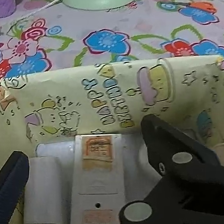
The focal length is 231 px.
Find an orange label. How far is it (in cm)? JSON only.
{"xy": [98, 151], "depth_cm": 19.9}
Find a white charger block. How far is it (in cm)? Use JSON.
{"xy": [45, 191], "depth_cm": 15.5}
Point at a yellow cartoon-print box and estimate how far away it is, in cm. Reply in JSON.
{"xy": [120, 91], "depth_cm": 18.7}
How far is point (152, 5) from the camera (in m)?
0.451
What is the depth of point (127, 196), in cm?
19.0
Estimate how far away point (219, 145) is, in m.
0.164
